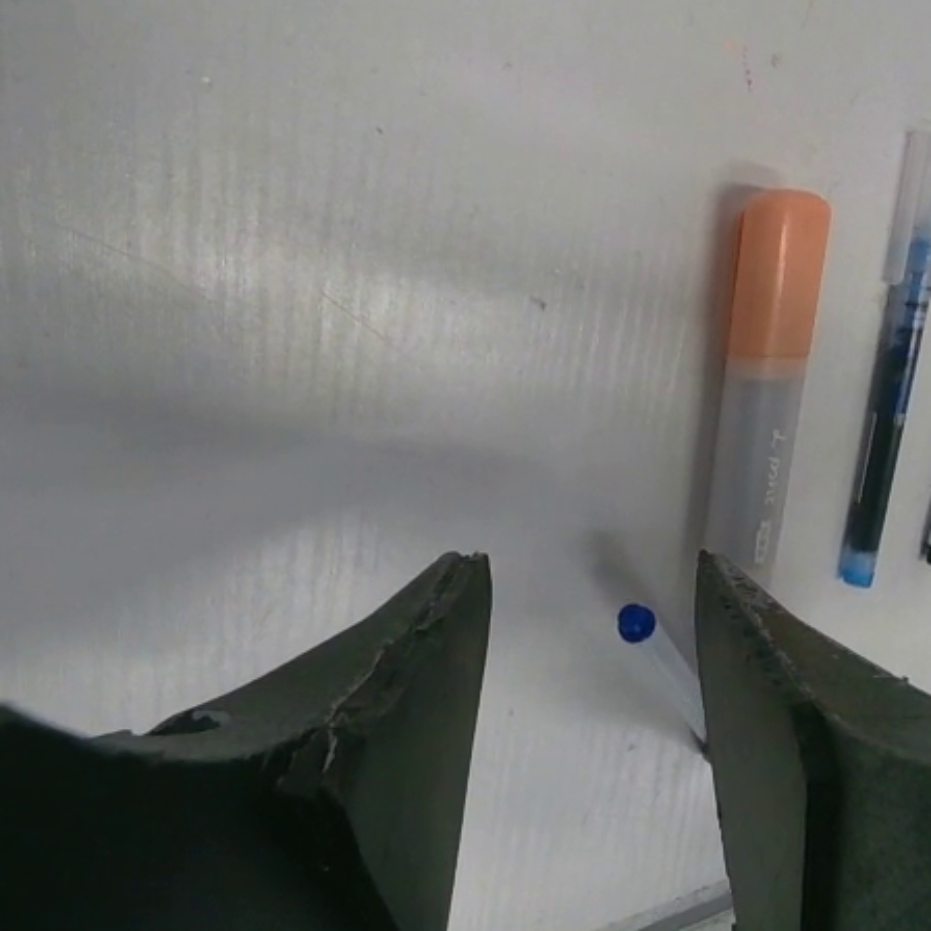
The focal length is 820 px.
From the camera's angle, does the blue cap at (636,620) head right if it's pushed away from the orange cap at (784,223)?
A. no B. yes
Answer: A.
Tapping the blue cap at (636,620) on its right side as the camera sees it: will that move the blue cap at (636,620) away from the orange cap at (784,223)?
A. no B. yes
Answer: B.
